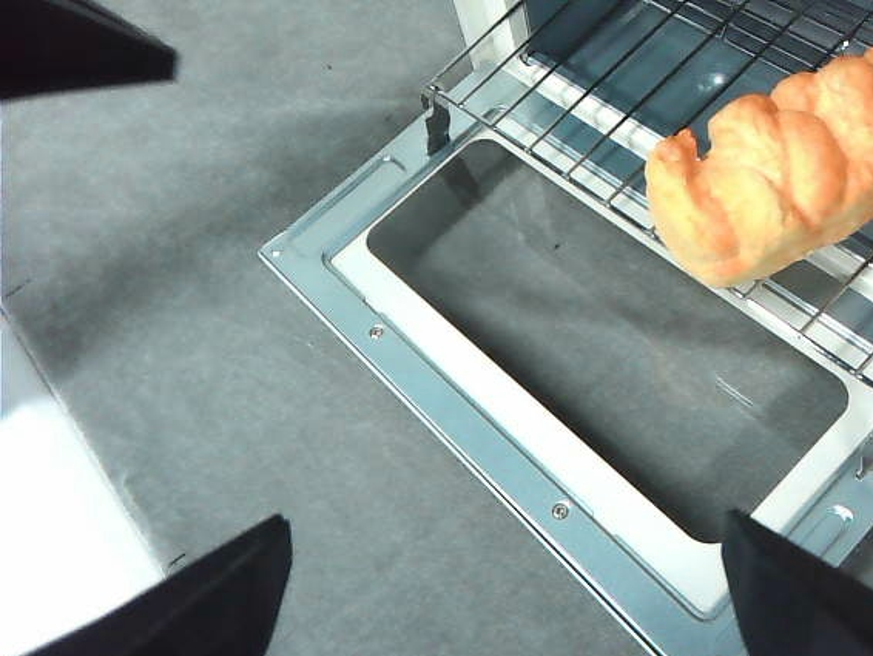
[request] If this picture were projected onto a translucent screen, which side would the oven near column 633, row 402 be on for someone watching from behind it: left or right?
[reply] left
[request] When handing tools across in bottom-to-top image order, which of the bread near column 813, row 158 or the oven near column 633, row 402 passes over last?
[reply] the bread
[request] If the hand sits mid-frame, which side of it, left or right, has less room to spare because of the bread near column 813, row 158?
[reply] right
[request] If this photo were flipped horizontally, would the oven near column 633, row 402 appear on the left or right side of the gripper?
[reply] left
[request] If the image gets a direction arrow showing which way the bread near column 813, row 158 must move to reach the gripper, does it point left or right?
[reply] left
[request] If you moved straight from the lens to each object at the same pace, which trip, to the bread near column 813, row 158 or the oven near column 633, row 402, would be slower?
[reply] the oven
